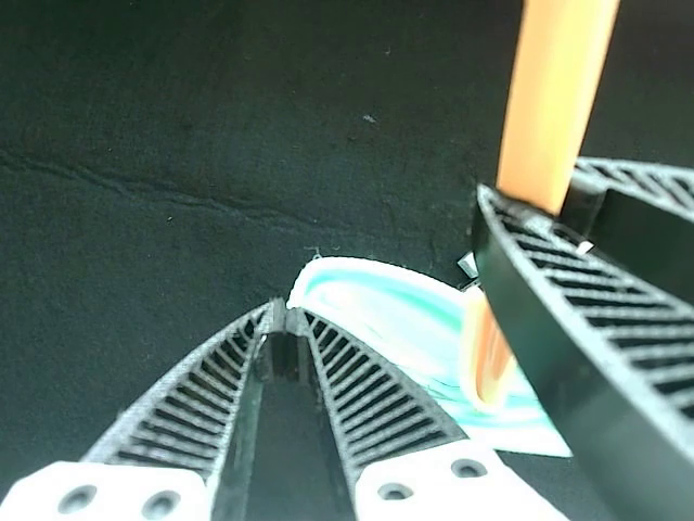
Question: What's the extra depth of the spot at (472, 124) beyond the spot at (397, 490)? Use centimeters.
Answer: It's 26.5 centimetres farther away.

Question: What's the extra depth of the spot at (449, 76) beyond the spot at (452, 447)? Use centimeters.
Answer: It's 27.5 centimetres farther away.

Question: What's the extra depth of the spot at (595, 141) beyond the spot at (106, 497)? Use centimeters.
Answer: It's 24.1 centimetres farther away.

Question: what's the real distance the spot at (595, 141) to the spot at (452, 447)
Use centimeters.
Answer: Roughly 29.3 centimetres.

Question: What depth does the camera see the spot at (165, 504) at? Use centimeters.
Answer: I'd estimate 7.5 centimetres.

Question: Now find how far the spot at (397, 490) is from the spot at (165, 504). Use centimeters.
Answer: They're about 3.6 centimetres apart.

